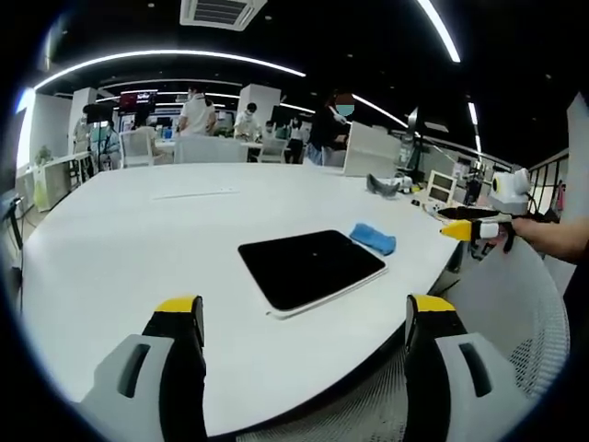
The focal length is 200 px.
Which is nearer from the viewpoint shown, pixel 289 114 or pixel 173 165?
pixel 173 165

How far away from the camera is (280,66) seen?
403.1 cm

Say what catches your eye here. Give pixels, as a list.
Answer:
- mirror [311, 267]

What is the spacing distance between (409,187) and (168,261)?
1.322 metres

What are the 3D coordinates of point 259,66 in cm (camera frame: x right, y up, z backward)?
(-123.0, 427.5, -421.5)

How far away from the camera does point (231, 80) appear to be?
14.910 feet

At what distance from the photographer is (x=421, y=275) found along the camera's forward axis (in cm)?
33.1

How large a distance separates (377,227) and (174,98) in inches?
271.26

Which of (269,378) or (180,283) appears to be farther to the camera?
(180,283)

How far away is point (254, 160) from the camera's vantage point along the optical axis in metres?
3.251

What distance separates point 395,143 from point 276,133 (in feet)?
10.251

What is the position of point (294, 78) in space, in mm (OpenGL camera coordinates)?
(-254, 4182, -4801)

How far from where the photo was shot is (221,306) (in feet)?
0.683

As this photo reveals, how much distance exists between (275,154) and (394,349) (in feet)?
11.536

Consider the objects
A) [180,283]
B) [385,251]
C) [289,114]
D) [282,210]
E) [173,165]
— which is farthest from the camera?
[289,114]

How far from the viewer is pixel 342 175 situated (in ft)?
4.403

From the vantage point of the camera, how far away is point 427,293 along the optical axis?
281mm

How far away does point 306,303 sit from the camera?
9.31 inches
